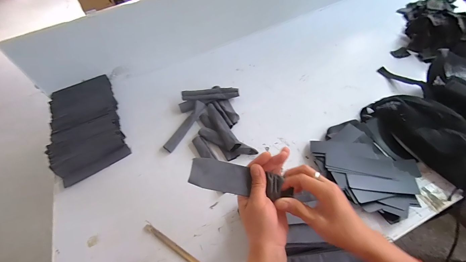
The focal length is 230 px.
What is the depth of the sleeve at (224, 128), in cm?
67.8
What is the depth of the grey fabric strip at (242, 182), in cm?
34.1
